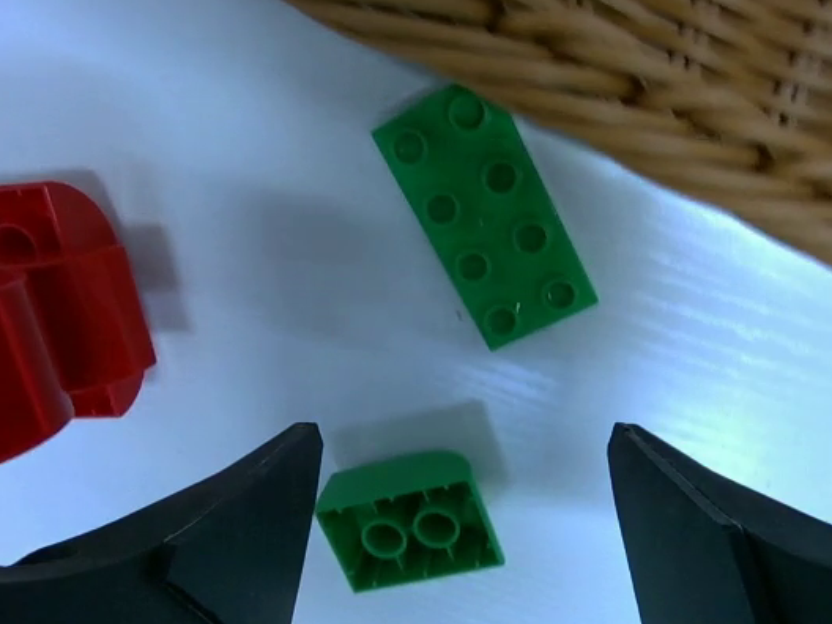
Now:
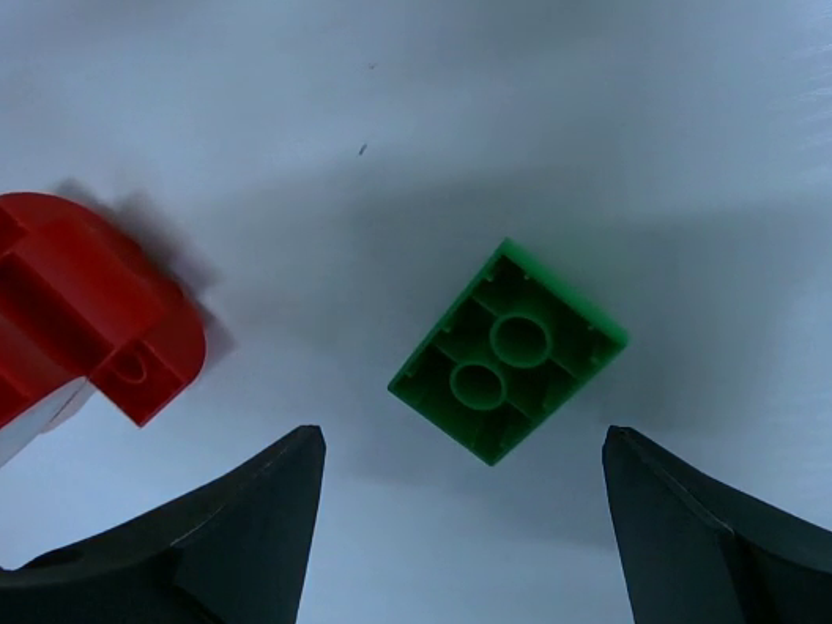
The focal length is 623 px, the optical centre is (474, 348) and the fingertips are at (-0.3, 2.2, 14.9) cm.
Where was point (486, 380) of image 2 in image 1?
[390, 537]
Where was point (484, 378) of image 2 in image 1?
[389, 535]
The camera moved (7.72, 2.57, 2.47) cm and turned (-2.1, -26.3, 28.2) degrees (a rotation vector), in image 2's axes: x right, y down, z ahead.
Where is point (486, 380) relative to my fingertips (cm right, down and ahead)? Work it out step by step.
Match in image 1: (390, 537)
Lens distortion: small
Without the rotation = (390, 537) rotated by (2.1, 26.3, -28.2) degrees = (775, 472)
Shift in x = 775 - 486 = 289 px
Pixels from centre = 775 - 474 = 301 px
Depth = (focal length * move right - pixels from centre * move ahead) / shift = (623 * 7.72 - 301 * 2.47) / 289 = (4809.56 - 743.47) / 289 = 4066.09 / 289 = 14.1 cm
Right of the camera = (x - centre x) * depth / focal length = (486 - 474) * 14.1 / 623 = 0.3 cm
Down from the camera = (y - centre y) * depth / focal length = (380 - 348) * 14.1 / 623 = 0.7 cm
From the fingertips = (right, down, depth) - fingertips = (0.3, 0.7, 14.1) - (-0.3, 2.2, 14.9) = (0.6, -1.5, -0.8) cm
Would the fingertips close on that exact spot? maybe
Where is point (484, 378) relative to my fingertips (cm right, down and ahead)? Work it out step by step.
Match in image 1: (389, 535)
Lens distortion: small
Without the rotation = (389, 535) rotated by (2.1, 26.3, -28.2) degrees = (773, 470)
Shift in x = 773 - 484 = 289 px
Pixels from centre = 773 - 474 = 299 px
Depth = (focal length * move right - pixels from centre * move ahead) / shift = (623 * 7.72 - 299 * 2.47) / 289 = (4809.56 - 738.53) / 289 = 4071.03 / 289 = 14.1 cm
Right of the camera = (x - centre x) * depth / focal length = (484 - 474) * 14.1 / 623 = 0.2 cm
Down from the camera = (y - centre y) * depth / focal length = (378 - 348) * 14.1 / 623 = 0.7 cm
From the fingertips = (right, down, depth) - fingertips = (0.2, 0.7, 14.1) - (-0.3, 2.2, 14.9) = (0.5, -1.5, -0.8) cm
Would the fingertips close on that exact spot? maybe
